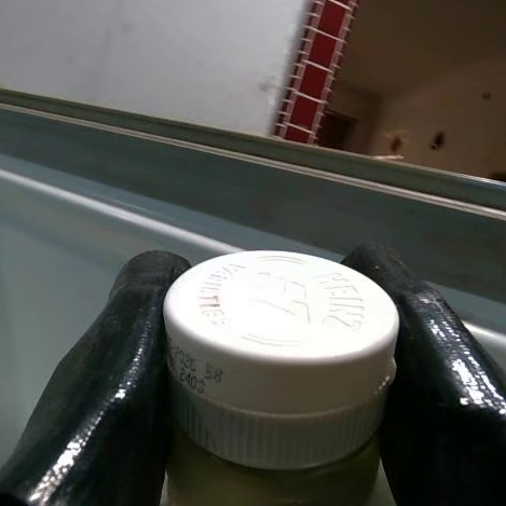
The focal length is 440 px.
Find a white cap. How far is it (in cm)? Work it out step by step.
Location: (282, 338)
Edge pixels: (168, 360), (392, 360)
Size in pixels = 392 - 168 = 224 px
True size ≈ 3.2 cm
Distance from the camera = focal length · true size / size in pixels = 440 · 3.2 / 224 = 6.3 cm
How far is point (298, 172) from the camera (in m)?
0.181
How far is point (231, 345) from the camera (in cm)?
5.8
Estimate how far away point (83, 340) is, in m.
0.065
